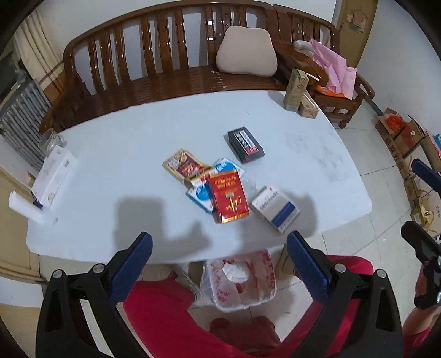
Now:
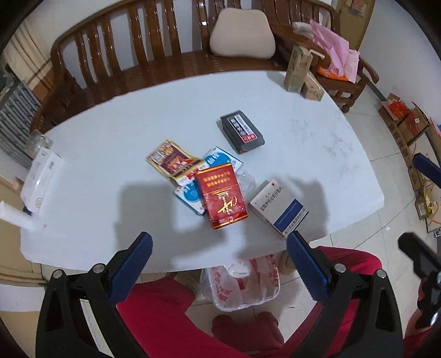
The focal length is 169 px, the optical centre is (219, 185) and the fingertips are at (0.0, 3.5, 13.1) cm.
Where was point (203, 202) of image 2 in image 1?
[213, 201]
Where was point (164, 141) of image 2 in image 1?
[179, 150]
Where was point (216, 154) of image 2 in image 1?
[224, 163]
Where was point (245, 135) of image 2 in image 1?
[248, 148]
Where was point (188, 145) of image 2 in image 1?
[199, 154]
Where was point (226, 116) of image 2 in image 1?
[232, 131]
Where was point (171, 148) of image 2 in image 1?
[185, 155]
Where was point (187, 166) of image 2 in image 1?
[199, 171]
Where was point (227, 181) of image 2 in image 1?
[233, 184]
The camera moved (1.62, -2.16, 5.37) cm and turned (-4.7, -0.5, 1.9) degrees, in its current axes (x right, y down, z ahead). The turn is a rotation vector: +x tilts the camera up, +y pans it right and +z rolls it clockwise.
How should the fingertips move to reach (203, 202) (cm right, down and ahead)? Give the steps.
Same point in image 1: (213, 201)
Lens distortion: small
Corrected for the turn = (213, 201) rotated by (4.7, 0.5, -1.9) degrees = (215, 187)
Disparity in y = 187 - 202 = -15 px
Pixels from centre = 187 - 185 = 2 px
Depth = (focal length × move down - pixels from centre × move ahead) / disparity = (169 × (-2.16) - 2 × 5.37) / (-15) = (-365.04 - 10.74) / (-15) = -375.78 / (-15) = 25.1 cm
Right of the camera = (x - centre x) × depth / focal length = (203 - 219) × 25.1 / 169 = -2.4 cm
Down from the camera = (y - centre y) × depth / focal length = (202 - 185) × 25.1 / 169 = 2.5 cm
From the fingertips = (right, down, depth) - fingertips = (-2.4, 2.5, 25.1) - (0.0, 3.5, 13.1) = (-2.4, -1.0, 12.0) cm
Between the fingers? no
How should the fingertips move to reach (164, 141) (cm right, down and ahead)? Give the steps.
Same point in image 1: (179, 150)
Lens distortion: too large to triangulate
Depth by eye ≈ 30.7 cm
Right of the camera ≈ -10.5 cm
Down from the camera ≈ -8.4 cm
From the fingertips = (right, down, depth) - fingertips = (-10.5, -8.4, 30.7) - (0.0, 3.5, 13.1) = (-10.5, -11.9, 17.6) cm
Between the fingers? no
